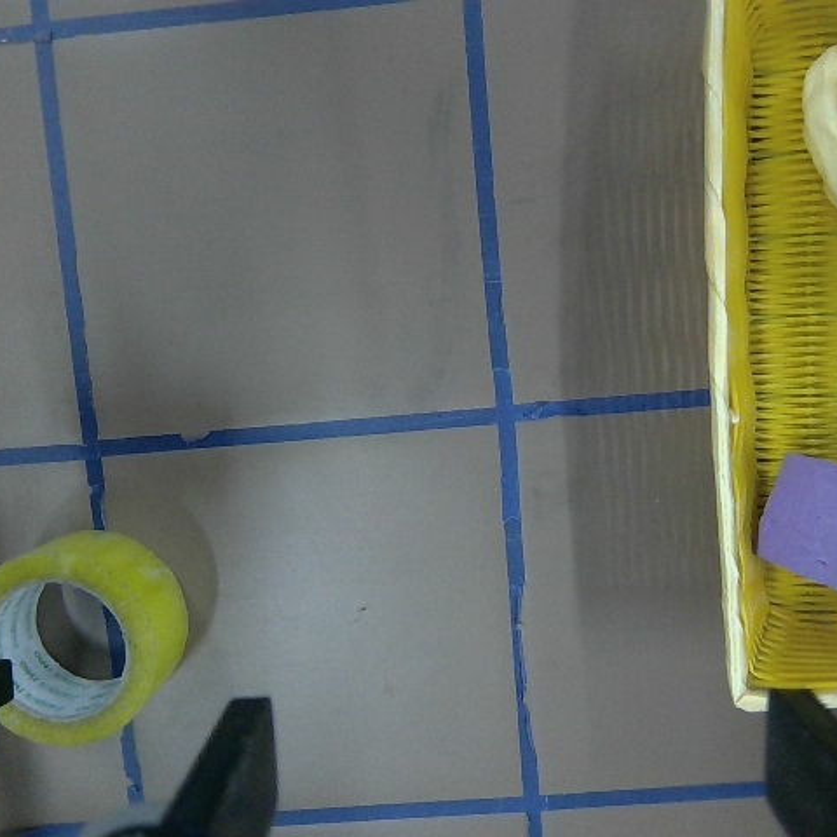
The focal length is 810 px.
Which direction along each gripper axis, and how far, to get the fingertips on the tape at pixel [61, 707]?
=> left by 238 mm; down by 135 mm; forward by 283 mm
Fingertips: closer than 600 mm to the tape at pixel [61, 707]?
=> yes
